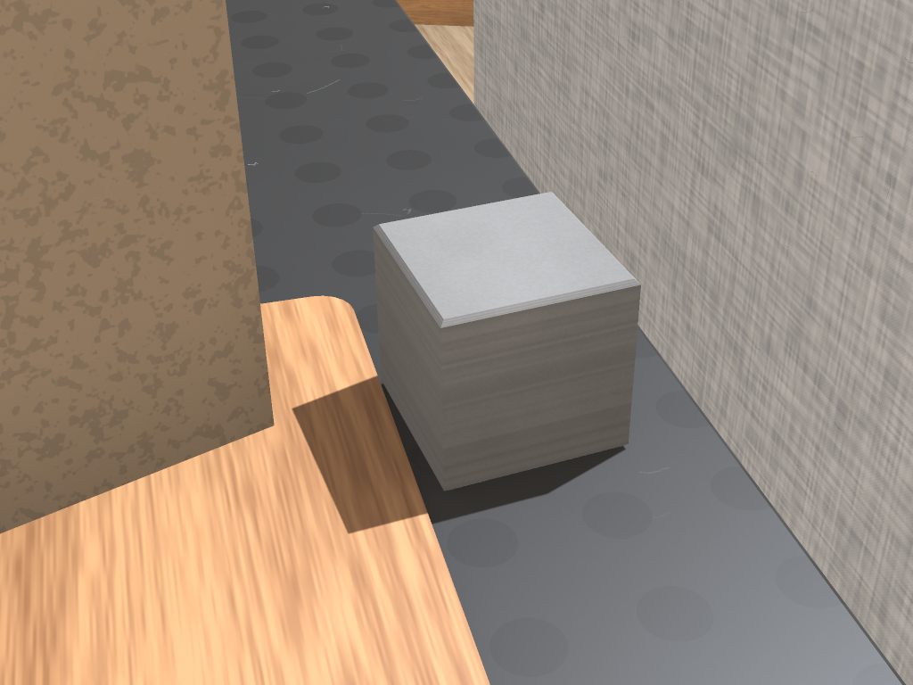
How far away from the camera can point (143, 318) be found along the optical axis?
0.860 feet

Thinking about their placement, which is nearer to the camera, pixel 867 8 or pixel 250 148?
pixel 250 148

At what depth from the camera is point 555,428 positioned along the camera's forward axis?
281 mm

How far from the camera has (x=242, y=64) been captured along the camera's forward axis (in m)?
0.486

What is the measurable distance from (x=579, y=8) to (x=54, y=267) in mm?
792

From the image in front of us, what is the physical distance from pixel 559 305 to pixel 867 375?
1.466 ft

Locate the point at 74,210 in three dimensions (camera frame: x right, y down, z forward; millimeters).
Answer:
(-72, -25, 242)

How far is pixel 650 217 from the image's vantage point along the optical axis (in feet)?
2.993

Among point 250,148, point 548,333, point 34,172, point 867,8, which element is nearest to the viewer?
point 34,172

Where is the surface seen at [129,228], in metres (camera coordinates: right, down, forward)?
(-0.064, -0.022, 0.251)

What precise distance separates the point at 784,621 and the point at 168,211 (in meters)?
0.144

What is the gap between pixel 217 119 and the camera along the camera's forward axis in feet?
0.823

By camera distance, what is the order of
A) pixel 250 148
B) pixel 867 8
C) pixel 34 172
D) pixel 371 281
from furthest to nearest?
pixel 867 8 → pixel 250 148 → pixel 371 281 → pixel 34 172

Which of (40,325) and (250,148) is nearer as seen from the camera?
(40,325)

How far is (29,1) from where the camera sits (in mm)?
219

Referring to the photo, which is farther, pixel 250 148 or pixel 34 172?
pixel 250 148

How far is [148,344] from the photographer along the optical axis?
0.266m

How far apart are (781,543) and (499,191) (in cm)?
16.8

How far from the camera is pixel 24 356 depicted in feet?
0.822

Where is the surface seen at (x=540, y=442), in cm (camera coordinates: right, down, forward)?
(1.8, 2.2, 28.1)

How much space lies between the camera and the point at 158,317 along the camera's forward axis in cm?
26.4

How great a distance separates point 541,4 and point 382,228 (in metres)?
0.820
